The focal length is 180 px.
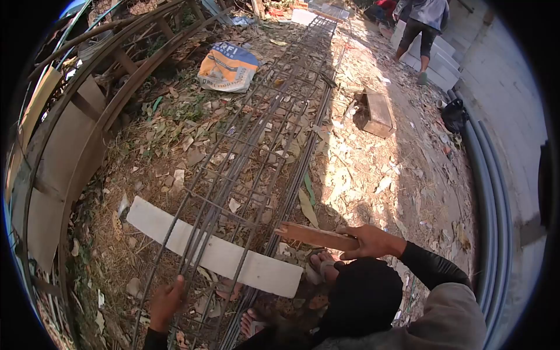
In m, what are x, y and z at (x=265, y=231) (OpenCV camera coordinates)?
(-0.051, 0.181, 0.680)

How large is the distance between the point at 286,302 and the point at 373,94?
121.8 centimetres

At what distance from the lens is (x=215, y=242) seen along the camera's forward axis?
462 mm

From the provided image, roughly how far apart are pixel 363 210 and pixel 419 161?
1.973ft

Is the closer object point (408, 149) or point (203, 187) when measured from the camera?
point (203, 187)

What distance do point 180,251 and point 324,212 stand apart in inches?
22.44

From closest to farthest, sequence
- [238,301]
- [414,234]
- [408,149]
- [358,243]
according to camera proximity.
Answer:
[358,243] < [238,301] < [414,234] < [408,149]

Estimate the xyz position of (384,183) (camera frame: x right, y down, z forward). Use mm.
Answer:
(551, -8, 814)

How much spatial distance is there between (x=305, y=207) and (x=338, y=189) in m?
0.183

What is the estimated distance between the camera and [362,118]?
0.950 m

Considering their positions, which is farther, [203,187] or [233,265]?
[203,187]

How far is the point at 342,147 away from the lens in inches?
34.69

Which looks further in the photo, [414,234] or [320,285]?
[414,234]

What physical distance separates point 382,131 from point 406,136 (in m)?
0.273

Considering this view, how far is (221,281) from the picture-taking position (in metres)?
0.572

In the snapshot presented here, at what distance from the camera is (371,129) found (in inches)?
34.88

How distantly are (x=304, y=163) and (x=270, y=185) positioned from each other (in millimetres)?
346

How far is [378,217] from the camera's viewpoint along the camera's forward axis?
0.748 meters

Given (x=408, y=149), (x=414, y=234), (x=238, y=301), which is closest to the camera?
(x=238, y=301)

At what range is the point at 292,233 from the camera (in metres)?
0.456

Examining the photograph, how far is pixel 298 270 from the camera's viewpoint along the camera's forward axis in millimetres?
453

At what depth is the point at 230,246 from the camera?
46.9 cm

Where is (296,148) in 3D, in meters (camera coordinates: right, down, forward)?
(0.085, -0.175, 0.837)
